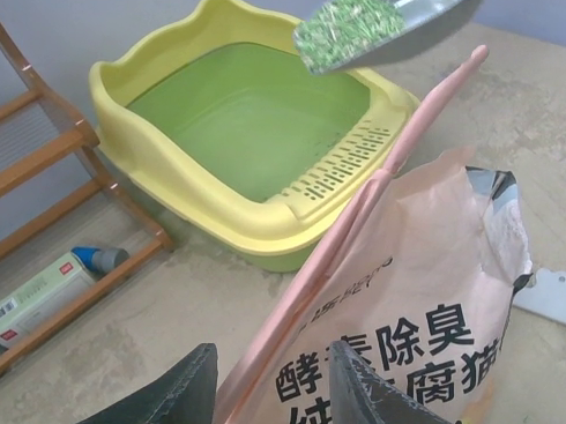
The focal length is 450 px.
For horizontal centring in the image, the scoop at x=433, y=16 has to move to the left.
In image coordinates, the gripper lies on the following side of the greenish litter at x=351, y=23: left.
